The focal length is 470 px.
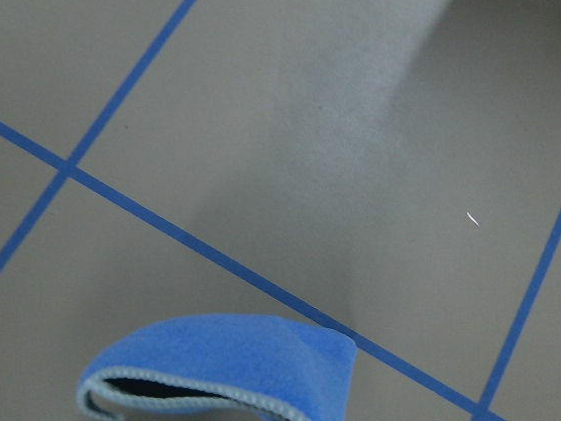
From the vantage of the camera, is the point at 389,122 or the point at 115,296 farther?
the point at 389,122

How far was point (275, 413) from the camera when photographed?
0.165m

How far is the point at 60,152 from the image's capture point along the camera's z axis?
1.289 feet

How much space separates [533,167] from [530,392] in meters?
0.201

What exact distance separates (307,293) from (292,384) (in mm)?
220

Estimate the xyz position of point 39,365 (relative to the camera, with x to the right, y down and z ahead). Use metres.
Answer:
(-0.187, 0.121, 0.359)

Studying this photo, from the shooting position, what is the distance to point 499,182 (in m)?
0.434

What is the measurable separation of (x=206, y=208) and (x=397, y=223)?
0.550 ft

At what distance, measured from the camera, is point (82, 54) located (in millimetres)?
412

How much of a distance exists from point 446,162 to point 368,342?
178mm

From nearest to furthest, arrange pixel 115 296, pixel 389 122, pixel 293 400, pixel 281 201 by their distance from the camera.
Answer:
pixel 293 400 → pixel 115 296 → pixel 281 201 → pixel 389 122

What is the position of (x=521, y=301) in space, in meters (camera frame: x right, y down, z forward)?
(0.212, 0.080, 0.414)

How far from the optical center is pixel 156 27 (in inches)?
16.75

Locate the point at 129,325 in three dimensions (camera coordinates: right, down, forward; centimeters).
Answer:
(-12.1, 9.2, 37.2)

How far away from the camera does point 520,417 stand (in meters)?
0.394

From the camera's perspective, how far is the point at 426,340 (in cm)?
39.7

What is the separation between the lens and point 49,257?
0.375 metres

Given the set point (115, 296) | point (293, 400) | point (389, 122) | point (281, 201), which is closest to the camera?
point (293, 400)

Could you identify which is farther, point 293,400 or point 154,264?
point 154,264

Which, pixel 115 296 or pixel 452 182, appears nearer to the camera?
pixel 115 296

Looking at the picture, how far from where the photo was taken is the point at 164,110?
16.17 inches

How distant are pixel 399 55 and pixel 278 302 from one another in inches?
10.19

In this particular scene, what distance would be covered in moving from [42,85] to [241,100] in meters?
0.173
